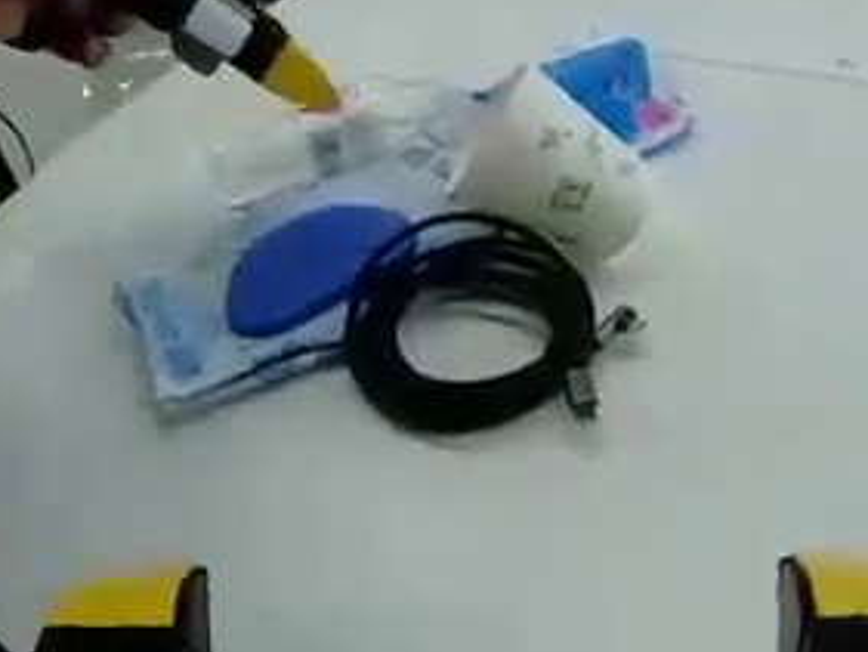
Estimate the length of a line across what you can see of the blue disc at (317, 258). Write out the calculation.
Physical size: about 10.6 cm
Opposite edges: (227, 310), (399, 212)
Size in pixels = sqrt((399 - 227)^2 + (310 - 212)^2) = 198 px
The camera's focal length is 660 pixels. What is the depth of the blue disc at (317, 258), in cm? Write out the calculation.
Distance = focal length * physical size / size in pixels = 660 * 10.6 / 198 = 35.3 cm
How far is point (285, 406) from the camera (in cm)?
27.7
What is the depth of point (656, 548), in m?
0.21
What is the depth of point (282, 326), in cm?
30.7
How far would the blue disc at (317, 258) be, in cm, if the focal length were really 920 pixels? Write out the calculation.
Distance = focal length * physical size / size in pixels = 920 * 10.6 / 198 = 49.3 cm
